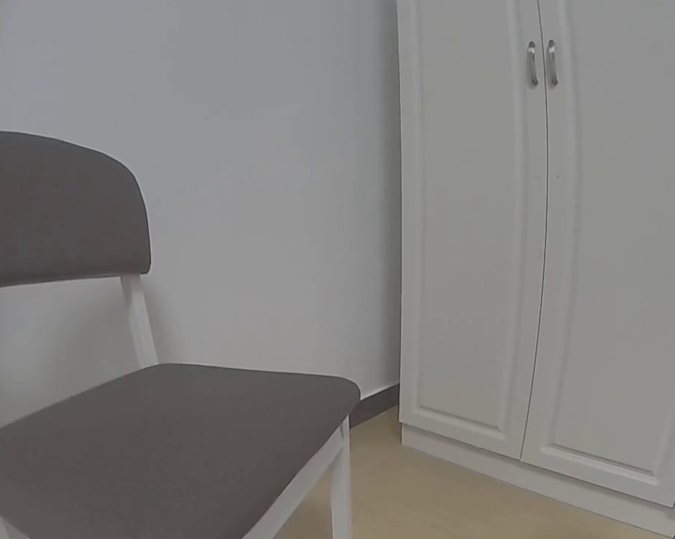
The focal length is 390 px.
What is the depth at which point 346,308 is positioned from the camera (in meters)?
1.236

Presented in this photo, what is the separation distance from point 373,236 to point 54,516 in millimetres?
1200

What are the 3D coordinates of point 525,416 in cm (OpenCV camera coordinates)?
(46.7, 34.1, 84.0)

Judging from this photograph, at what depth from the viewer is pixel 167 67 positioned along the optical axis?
32.18 inches

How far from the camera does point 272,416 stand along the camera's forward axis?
37.6 cm

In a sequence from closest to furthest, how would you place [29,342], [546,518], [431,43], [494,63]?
[29,342] < [546,518] < [494,63] < [431,43]

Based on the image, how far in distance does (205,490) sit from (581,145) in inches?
35.85

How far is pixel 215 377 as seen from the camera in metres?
0.509

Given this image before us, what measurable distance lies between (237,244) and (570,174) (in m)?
0.774

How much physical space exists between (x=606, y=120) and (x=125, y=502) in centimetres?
99.1

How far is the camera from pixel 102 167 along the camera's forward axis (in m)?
0.563

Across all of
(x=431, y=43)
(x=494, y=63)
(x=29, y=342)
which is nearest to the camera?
(x=29, y=342)

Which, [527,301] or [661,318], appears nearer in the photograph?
[661,318]

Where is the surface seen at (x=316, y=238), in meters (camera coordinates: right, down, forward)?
(-0.061, -0.092, 1.140)

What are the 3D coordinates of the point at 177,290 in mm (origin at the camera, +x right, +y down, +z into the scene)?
(-356, 35, 841)

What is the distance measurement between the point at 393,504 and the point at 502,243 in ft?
2.266

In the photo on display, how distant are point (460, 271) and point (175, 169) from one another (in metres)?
0.713

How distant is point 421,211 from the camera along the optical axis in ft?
3.426

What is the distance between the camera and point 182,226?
2.793ft

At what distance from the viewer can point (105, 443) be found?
0.315 m

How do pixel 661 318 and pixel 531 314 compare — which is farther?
pixel 531 314

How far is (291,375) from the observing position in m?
0.519

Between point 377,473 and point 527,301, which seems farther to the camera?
point 377,473
